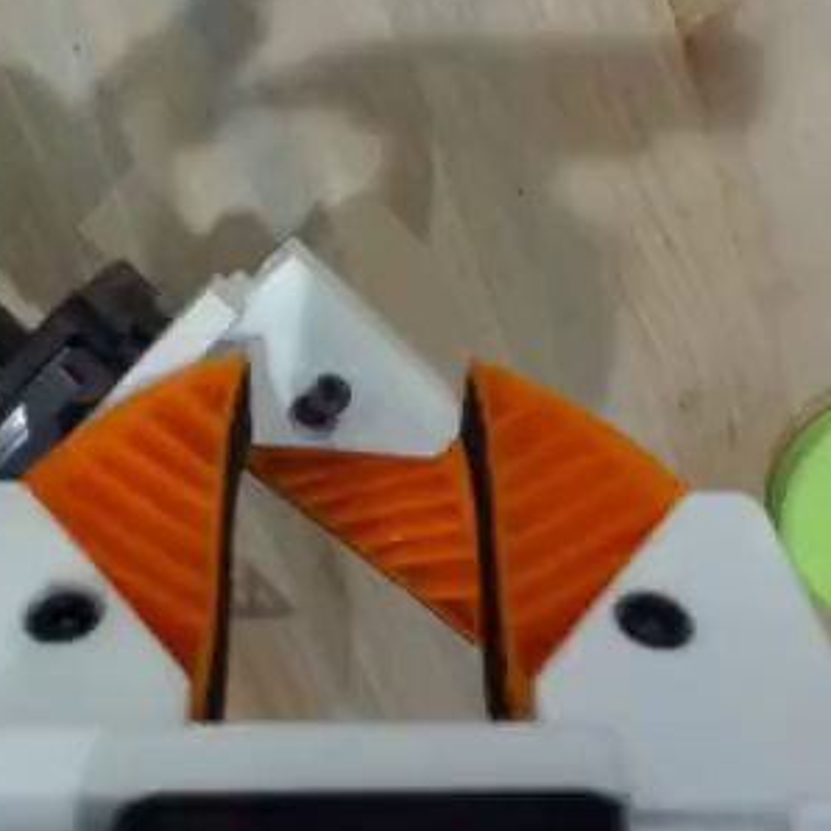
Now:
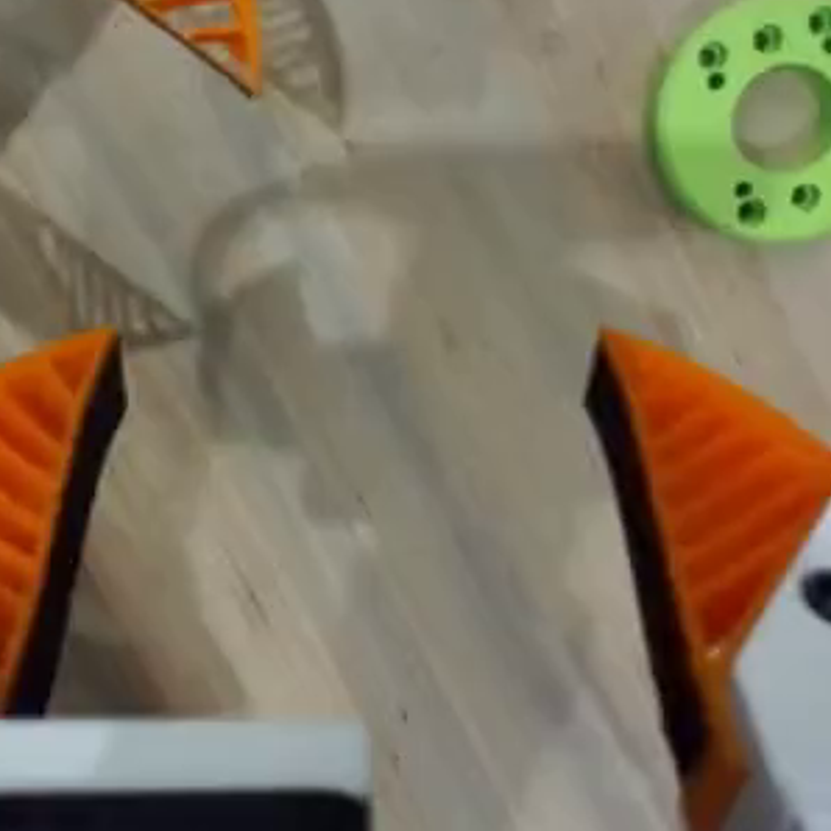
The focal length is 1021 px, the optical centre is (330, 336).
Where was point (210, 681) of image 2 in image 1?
out of view
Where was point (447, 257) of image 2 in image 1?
hidden
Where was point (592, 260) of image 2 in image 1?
hidden
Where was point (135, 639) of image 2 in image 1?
out of view
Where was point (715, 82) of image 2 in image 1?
out of view
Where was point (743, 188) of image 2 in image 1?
out of view
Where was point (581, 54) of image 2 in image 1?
[715, 415]
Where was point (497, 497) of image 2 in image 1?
hidden
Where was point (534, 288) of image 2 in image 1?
hidden
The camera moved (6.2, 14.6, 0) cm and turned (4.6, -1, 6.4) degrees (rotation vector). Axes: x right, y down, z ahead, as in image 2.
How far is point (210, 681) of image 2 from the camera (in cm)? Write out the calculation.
Match in image 1: out of view, so can't triangulate
Depth by eye ≈ 43.1 cm
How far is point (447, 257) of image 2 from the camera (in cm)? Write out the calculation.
Match in image 1: hidden, so can't triangulate
Depth by eye ≈ 39.1 cm
